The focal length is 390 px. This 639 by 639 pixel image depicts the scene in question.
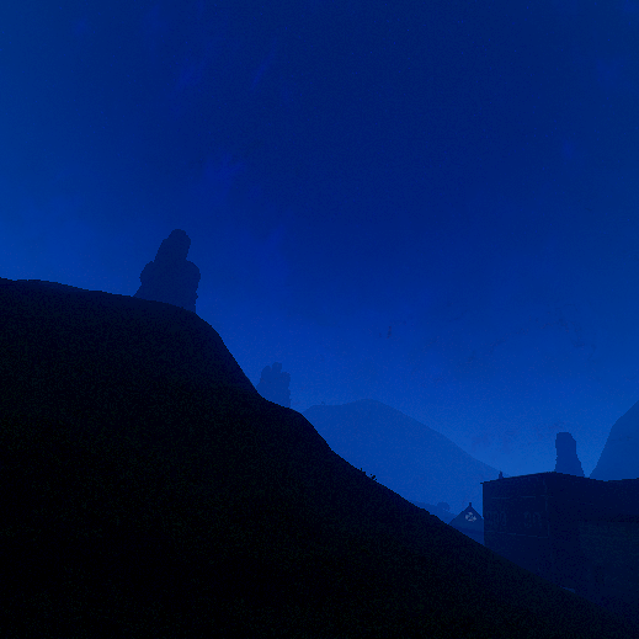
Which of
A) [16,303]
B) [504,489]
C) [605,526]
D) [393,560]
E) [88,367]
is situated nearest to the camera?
[393,560]

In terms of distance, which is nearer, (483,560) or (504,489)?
(483,560)

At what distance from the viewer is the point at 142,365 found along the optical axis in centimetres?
2877

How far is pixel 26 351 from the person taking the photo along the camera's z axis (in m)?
23.4

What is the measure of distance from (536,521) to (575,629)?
26280 mm

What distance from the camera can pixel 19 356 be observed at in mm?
22604

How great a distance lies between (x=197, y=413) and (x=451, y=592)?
56.1 feet

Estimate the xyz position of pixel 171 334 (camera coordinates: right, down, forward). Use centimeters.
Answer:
(-1501, 146, 3918)

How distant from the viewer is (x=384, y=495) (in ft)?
108

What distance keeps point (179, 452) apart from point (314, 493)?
1184cm

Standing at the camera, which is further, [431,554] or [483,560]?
[483,560]

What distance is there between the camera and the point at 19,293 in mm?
33617

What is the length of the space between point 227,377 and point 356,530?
64.7 feet

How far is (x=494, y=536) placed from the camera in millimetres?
54483

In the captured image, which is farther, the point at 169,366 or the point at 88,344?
the point at 169,366

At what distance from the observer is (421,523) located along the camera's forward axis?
33.0 meters

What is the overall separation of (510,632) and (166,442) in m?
17.4

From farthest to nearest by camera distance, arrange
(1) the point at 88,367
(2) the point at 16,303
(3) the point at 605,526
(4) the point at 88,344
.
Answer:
1. (3) the point at 605,526
2. (2) the point at 16,303
3. (4) the point at 88,344
4. (1) the point at 88,367

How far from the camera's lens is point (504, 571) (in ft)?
97.9

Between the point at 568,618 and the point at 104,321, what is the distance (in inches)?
1522

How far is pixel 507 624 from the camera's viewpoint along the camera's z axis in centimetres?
1837

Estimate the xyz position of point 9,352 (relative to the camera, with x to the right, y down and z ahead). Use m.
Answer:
(-18.28, 1.94, 22.40)

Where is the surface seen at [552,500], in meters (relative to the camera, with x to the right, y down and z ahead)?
(24.87, 19.38, 44.61)
